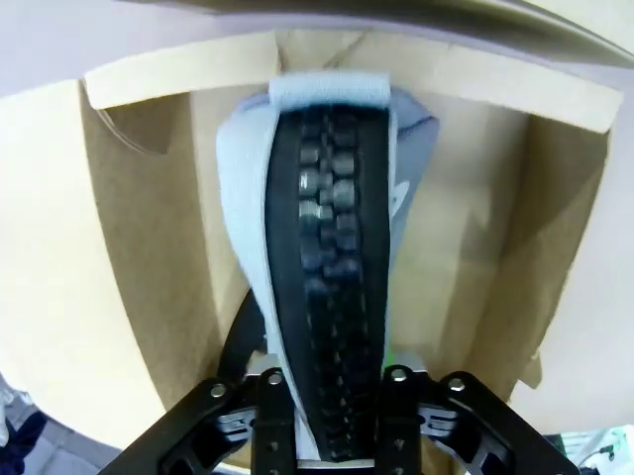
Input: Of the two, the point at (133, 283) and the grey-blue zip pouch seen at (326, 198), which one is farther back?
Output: The point at (133, 283) lies farther out.
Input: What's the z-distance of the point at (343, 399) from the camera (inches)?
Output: The point at (343, 399) sits about 3.3 inches away.
